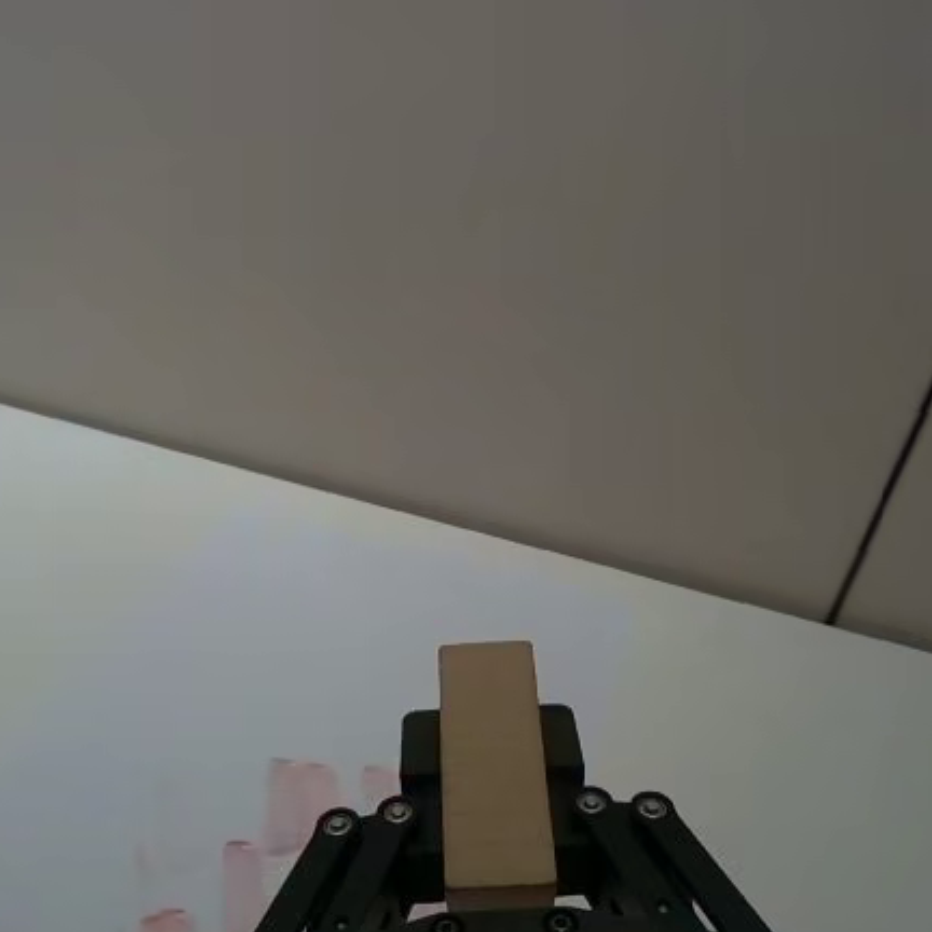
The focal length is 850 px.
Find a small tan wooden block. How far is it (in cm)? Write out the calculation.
Position in the image: (499, 838)
Opposite edges: (442, 778), (543, 773)
Size in pixels = √((543 − 442)² + (778 − 773)²) = 101 px
True size ≈ 1.8 cm
Distance from the camera = focal length × true size ÷ size in pixels = 850 × 1.8 ÷ 101 = 15.1 cm
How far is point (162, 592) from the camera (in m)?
0.397
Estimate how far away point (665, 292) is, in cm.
36.3
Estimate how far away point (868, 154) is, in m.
0.311
